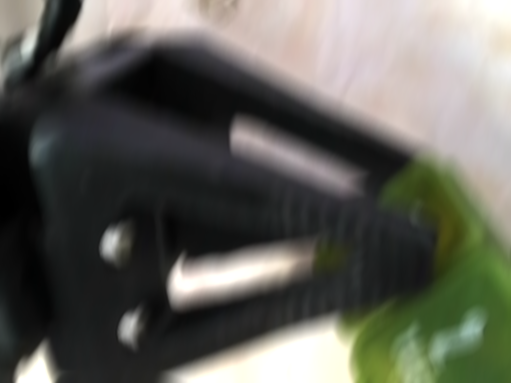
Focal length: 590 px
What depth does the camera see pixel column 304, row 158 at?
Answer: roughly 208 millimetres
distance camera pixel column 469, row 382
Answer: roughly 105 millimetres
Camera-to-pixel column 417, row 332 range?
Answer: roughly 117 millimetres
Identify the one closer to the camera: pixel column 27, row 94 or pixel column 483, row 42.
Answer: pixel column 27, row 94
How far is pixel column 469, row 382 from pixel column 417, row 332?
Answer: roughly 16 millimetres
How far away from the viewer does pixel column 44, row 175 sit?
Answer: roughly 106 millimetres
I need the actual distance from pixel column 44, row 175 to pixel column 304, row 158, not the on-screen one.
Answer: roughly 117 millimetres
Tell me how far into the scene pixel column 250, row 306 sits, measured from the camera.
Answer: roughly 123 millimetres
